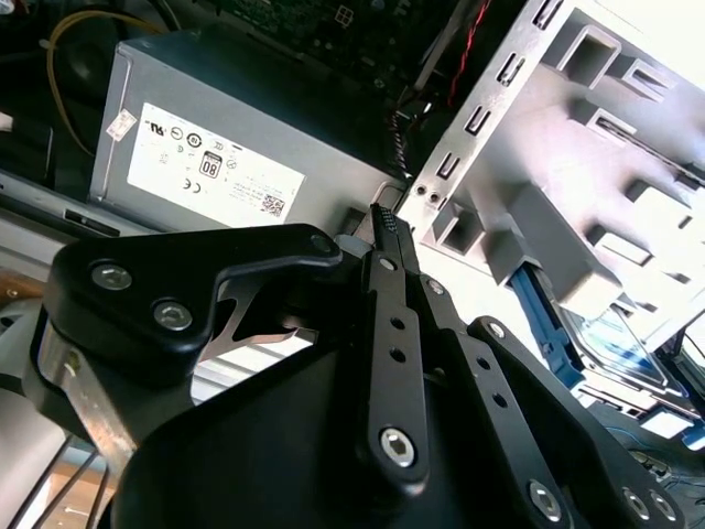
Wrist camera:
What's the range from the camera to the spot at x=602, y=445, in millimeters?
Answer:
84
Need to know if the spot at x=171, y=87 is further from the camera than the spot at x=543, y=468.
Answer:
yes
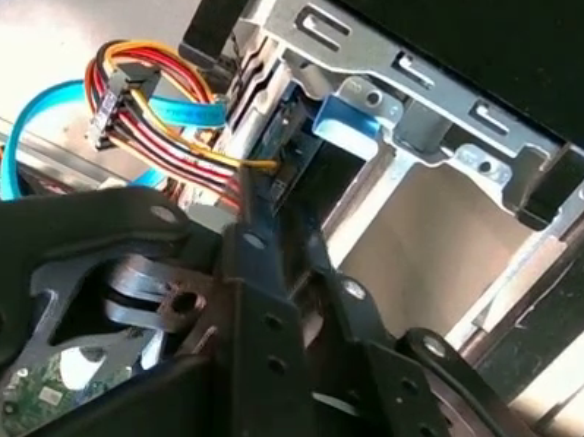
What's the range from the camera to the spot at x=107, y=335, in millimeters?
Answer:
108
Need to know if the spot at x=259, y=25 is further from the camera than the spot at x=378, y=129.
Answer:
no
